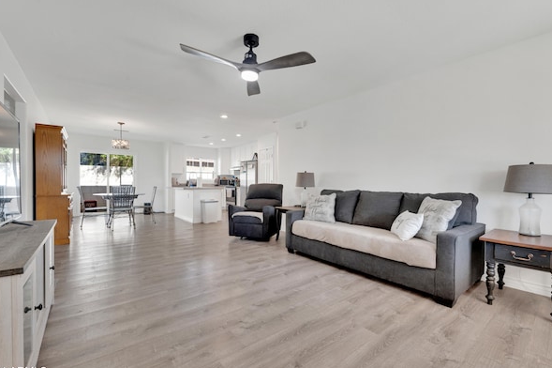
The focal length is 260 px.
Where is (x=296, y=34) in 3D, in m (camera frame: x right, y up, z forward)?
(0.20, 1.45, 2.51)

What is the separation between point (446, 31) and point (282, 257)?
316 centimetres

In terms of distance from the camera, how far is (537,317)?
2015mm

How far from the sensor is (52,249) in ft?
7.25

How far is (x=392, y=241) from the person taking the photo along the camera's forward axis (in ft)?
8.53

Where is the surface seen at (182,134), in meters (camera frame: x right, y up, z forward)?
(-2.80, 1.46, 7.73)

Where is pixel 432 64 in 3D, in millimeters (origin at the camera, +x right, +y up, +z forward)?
(1893, 1440, 3086)

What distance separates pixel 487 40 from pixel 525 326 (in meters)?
2.64

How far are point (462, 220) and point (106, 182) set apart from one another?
9374mm

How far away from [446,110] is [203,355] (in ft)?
11.7

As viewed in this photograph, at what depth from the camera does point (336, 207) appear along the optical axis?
3.86 m

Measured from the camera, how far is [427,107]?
10.8 ft

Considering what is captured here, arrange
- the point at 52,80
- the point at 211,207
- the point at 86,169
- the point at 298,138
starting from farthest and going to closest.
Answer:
1. the point at 86,169
2. the point at 211,207
3. the point at 298,138
4. the point at 52,80

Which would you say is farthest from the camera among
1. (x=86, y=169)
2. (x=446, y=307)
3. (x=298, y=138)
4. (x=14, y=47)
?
(x=86, y=169)

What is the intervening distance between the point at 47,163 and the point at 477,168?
616 cm

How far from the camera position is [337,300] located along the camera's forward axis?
232 cm

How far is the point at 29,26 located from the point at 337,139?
3.98 m

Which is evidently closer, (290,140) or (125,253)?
(125,253)

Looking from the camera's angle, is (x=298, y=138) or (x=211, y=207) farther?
(x=211, y=207)

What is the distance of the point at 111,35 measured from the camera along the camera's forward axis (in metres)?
2.56

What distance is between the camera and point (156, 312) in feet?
6.93

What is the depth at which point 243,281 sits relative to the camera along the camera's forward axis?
275cm

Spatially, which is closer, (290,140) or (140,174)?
(290,140)
